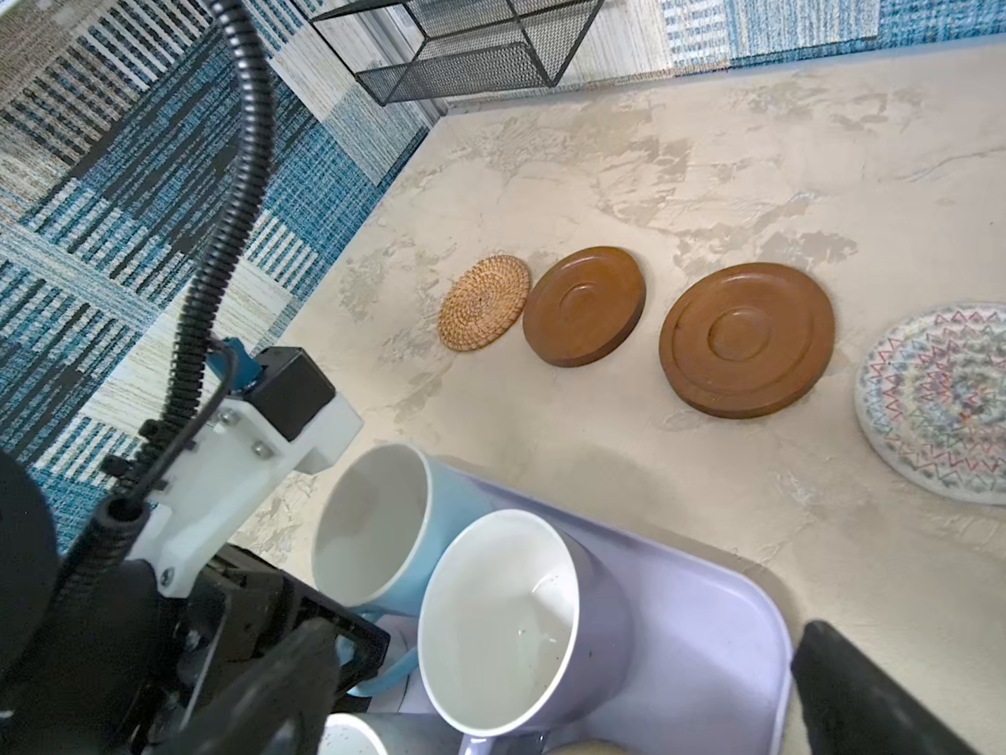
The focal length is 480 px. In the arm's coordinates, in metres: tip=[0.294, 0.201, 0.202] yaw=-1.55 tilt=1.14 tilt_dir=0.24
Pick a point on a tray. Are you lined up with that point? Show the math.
Tray: at (697, 710)
Where the gripper would land if lowered vertically: (729, 706)
Offset right in the picture ≈ -0.016 m
Offset up in the picture ≈ -0.002 m
Picture right, in the arm's axes = (cos(yaw), sin(yaw)) = (cos(-1.55), sin(-1.55)) = (0.021, -1.000)
Picture up, in the arm's axes = (-sin(yaw), cos(yaw)) = (1.000, 0.021)
Move = offset right × picture right + offset up × picture up = -0.016 × (0.021, -1.000) + (-0.002) × (1.000, 0.021) = (-0.002, 0.016) m
New position = tip + move = (0.294, 0.201) + (-0.002, 0.016) = (0.292, 0.217) m
Length of the move = √((-0.002)² + 0.016²) = 0.016 m
Lined up (within 0.02 m)? 0.016 < 0.02, so yes
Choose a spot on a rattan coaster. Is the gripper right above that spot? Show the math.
Rattan coaster: at (486, 297)
Where the gripper would land if lowered vertically: (729, 706)
Offset right in the picture ≈ -0.164 m
Offset up in the picture ≈ 0.322 m
Picture right, in the arm's axes = (cos(yaw), sin(yaw)) = (cos(-1.55), sin(-1.55)) = (0.021, -1.000)
Picture up, in the arm's axes = (-sin(yaw), cos(yaw)) = (1.000, 0.021)
Move = offset right × picture right + offset up × picture up = -0.164 × (0.021, -1.000) + 0.322 × (1.000, 0.021) = (0.319, 0.171) m
New position = tip + move = (0.294, 0.201) + (0.319, 0.171) = (0.613, 0.372) m
Length of the move = √(0.319² + 0.171²) = 0.362 m
Lined up (within 0.02 m)? 0.362 ≥ 0.02, so no
